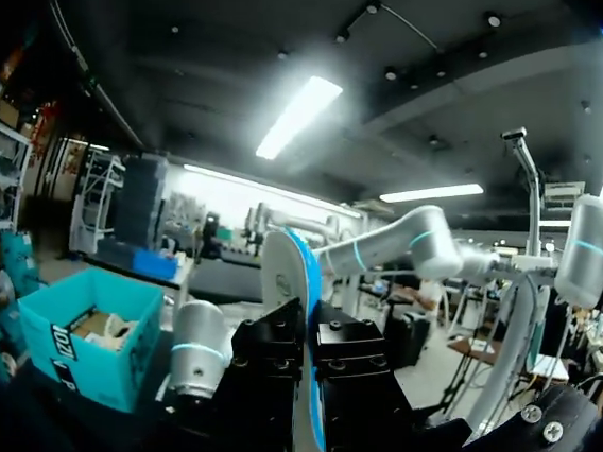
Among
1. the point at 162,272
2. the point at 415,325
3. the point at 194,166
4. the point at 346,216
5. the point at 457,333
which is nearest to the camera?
the point at 162,272

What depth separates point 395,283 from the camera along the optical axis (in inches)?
87.13

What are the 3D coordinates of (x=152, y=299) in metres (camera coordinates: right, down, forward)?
(-0.498, 0.247, 0.599)

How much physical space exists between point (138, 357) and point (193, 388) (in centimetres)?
22.3

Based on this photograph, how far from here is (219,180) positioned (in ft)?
15.535

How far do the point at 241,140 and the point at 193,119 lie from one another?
1.057 meters

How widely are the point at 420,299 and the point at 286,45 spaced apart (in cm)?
320.9

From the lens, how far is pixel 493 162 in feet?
8.364

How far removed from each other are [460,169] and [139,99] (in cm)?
586.0

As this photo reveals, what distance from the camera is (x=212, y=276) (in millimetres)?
1653

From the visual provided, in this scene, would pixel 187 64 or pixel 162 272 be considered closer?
pixel 162 272

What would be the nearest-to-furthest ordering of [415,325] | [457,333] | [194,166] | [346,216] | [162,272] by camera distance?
[162,272]
[415,325]
[457,333]
[194,166]
[346,216]

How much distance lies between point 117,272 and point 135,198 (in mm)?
612

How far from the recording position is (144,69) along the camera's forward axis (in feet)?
6.713

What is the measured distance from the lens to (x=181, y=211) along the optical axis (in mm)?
4504

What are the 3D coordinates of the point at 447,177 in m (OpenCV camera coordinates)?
(2.811, -0.923, 3.597)

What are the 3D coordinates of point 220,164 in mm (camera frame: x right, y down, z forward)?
(-1788, -1331, 4577)

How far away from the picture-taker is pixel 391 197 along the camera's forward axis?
4308 mm

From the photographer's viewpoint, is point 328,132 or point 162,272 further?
point 328,132

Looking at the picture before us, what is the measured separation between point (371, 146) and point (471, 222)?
3.609 meters

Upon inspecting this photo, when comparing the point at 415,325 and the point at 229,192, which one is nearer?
the point at 415,325

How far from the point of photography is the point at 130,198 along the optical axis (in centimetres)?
138.9

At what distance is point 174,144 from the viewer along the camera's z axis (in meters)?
4.329
